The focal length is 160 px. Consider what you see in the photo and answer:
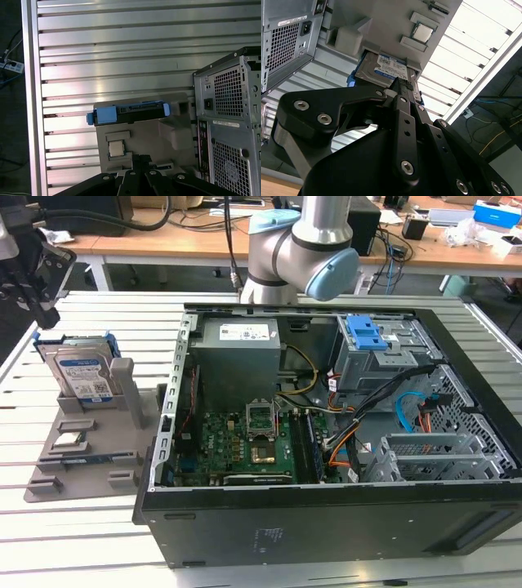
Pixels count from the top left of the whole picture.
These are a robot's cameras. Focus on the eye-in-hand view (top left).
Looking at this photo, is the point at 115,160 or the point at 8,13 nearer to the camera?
the point at 115,160

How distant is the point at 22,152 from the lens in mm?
1168

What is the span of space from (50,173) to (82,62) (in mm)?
268

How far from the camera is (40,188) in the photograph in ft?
1.204

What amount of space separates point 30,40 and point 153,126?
1.160ft

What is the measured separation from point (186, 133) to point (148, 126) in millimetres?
143

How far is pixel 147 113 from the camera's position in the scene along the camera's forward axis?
22.3 centimetres

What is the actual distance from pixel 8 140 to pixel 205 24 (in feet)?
4.617

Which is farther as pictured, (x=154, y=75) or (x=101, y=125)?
(x=154, y=75)

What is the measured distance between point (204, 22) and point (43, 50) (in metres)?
0.395

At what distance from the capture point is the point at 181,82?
0.383 m

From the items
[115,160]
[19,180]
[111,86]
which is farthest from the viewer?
[19,180]

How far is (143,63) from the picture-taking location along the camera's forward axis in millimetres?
383

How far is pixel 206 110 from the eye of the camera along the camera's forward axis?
35.2cm

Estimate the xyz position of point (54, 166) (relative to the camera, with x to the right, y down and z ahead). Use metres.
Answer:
(-0.174, 0.155, 0.371)

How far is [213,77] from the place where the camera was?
318mm

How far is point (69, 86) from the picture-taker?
37.8cm

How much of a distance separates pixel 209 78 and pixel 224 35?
0.142m

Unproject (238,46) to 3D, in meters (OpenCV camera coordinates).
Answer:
(0.267, -0.131, 0.391)

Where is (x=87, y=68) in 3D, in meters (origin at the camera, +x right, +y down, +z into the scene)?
(-0.098, -0.073, 0.380)

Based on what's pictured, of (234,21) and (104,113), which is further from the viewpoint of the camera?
(234,21)

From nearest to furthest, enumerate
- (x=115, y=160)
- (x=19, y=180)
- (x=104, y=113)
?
(x=104, y=113), (x=115, y=160), (x=19, y=180)

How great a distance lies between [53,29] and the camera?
0.384 metres
